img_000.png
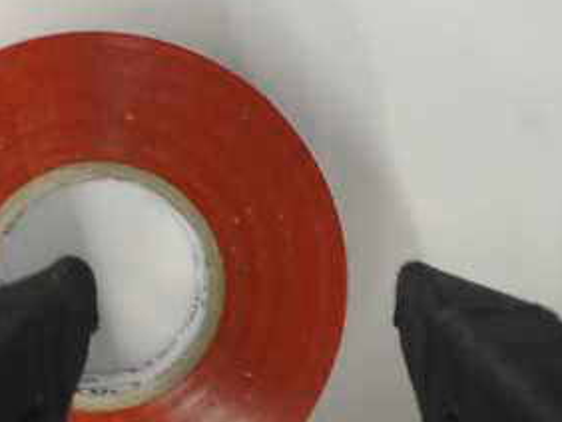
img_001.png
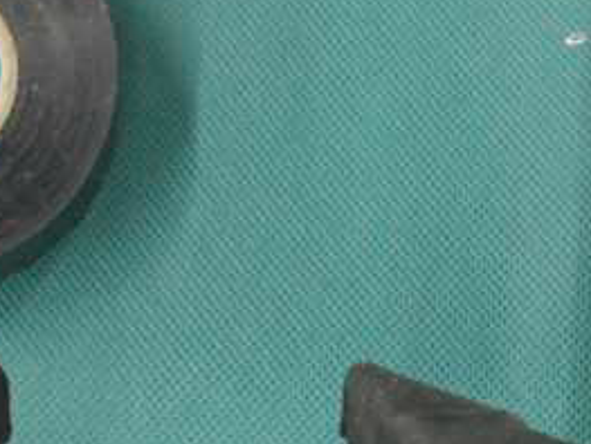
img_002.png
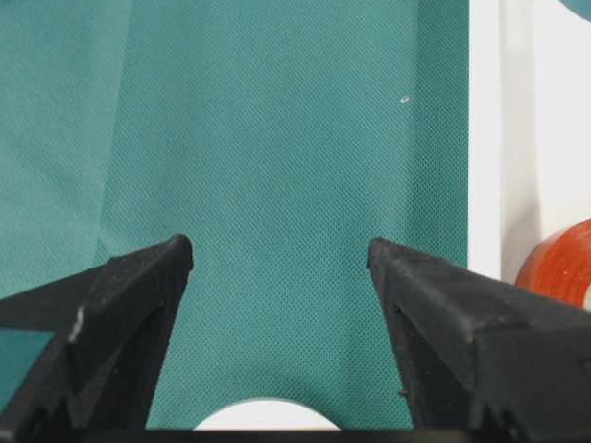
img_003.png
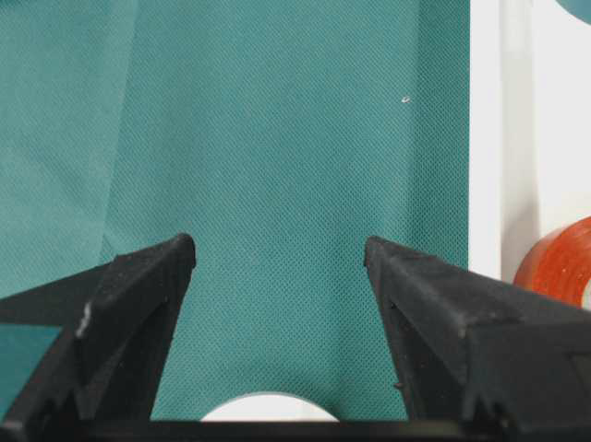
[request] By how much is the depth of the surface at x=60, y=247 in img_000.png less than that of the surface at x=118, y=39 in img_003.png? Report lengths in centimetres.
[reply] 5.0 centimeters
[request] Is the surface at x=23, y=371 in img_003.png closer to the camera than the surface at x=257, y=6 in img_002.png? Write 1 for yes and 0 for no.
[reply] 1
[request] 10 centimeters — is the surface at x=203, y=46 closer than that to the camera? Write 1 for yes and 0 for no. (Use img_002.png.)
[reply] 0
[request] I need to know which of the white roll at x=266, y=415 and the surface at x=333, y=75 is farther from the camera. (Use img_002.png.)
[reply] the surface at x=333, y=75
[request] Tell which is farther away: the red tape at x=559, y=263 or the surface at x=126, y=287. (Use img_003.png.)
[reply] the red tape at x=559, y=263
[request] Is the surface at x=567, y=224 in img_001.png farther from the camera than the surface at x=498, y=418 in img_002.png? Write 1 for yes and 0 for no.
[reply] 1
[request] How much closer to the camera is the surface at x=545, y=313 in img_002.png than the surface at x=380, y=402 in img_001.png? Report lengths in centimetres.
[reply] 4.3 centimeters
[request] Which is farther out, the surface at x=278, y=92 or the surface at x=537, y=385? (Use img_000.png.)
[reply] the surface at x=278, y=92
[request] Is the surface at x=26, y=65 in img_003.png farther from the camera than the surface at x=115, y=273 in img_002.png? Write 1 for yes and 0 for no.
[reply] 1
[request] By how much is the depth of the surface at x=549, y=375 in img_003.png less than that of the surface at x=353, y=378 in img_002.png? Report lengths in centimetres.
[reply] 15.5 centimeters
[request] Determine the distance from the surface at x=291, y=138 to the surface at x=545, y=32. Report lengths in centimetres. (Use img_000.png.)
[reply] roughly 5.3 centimeters
